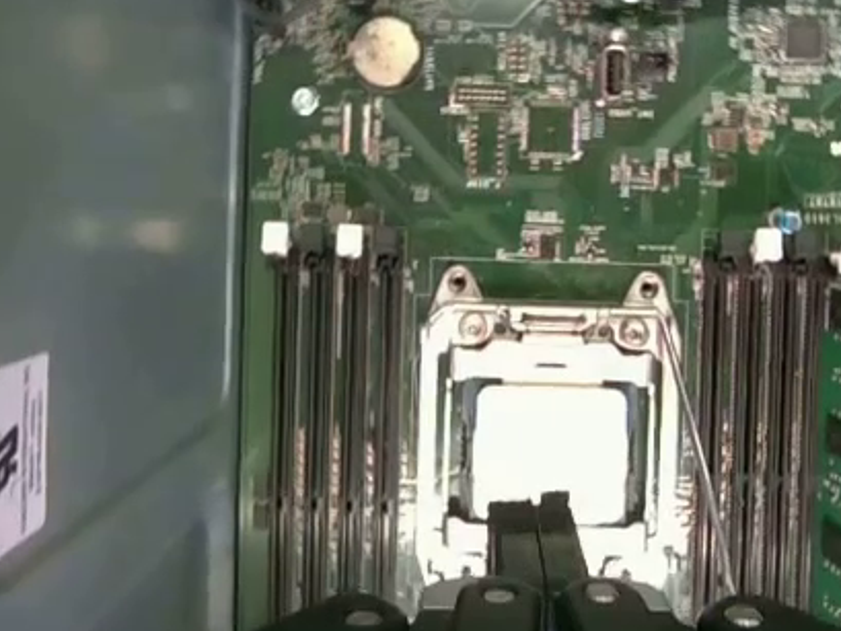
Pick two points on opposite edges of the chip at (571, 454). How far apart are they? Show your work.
True span ≈ 4.4 cm
Opposite edges: (474, 451), (628, 457)
Apparent span = √((628 − 474)² + (457 − 451)²) = 154 px
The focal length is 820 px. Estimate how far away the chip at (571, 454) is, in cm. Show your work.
Depth = focal length × true span / apparent span = 820 × 4.4 / 154 = 23.4 cm
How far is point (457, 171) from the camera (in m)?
0.24
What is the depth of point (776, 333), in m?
0.23
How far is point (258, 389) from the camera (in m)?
0.24
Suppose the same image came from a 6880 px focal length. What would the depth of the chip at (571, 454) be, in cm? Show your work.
Depth = focal length × true span / apparent span = 6880 × 4.4 / 154 = 196.6 cm
